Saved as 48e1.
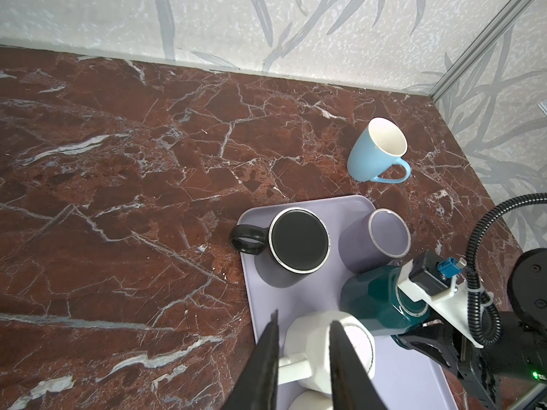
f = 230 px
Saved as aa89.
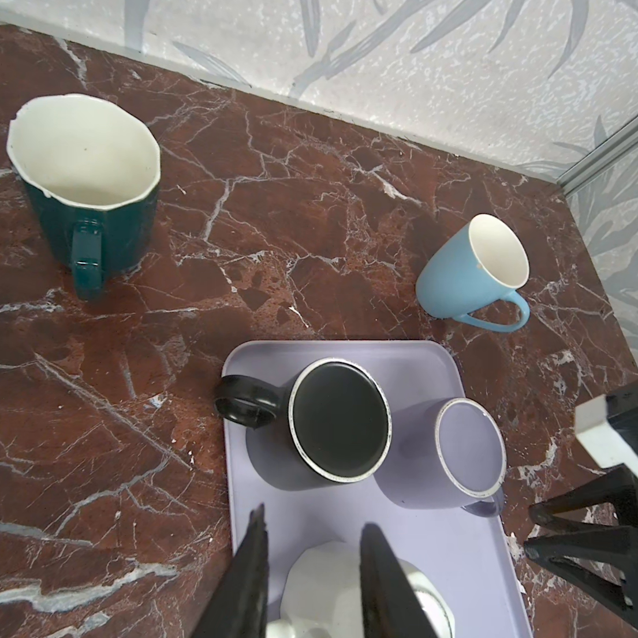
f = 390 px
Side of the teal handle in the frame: left.
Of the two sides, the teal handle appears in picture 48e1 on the right.
